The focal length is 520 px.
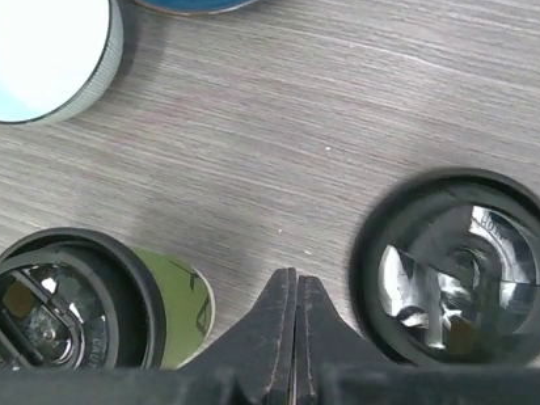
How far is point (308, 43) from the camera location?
1.059 feet

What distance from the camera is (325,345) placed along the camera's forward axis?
0.089 m

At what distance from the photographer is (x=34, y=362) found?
0.212 m

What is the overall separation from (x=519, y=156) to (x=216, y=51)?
197mm

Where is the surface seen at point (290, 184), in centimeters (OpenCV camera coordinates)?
(1.3, -1.1, 31.6)

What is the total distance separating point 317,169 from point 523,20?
5.83 inches

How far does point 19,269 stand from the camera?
0.212 m

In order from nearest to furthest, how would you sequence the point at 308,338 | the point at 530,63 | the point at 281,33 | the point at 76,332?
the point at 308,338, the point at 76,332, the point at 530,63, the point at 281,33

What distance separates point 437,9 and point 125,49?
0.664 feet

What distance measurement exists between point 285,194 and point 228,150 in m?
0.046

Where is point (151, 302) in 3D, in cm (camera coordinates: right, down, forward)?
(-4.9, 4.1, 21.3)

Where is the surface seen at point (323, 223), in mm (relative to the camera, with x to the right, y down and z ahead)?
(32, 13, 308)

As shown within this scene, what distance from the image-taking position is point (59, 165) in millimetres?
356

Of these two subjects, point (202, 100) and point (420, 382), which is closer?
point (420, 382)

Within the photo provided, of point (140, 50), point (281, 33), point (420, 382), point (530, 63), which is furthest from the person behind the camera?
point (140, 50)

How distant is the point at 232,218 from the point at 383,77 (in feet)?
0.412

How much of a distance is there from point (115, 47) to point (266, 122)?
0.318 feet

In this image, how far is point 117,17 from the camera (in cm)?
30.1

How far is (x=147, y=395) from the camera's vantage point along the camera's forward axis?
0.033 m

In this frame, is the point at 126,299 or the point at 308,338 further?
the point at 126,299

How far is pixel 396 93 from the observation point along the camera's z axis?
0.306 m

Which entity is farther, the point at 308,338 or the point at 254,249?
the point at 254,249

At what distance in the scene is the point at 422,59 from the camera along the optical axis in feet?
0.999
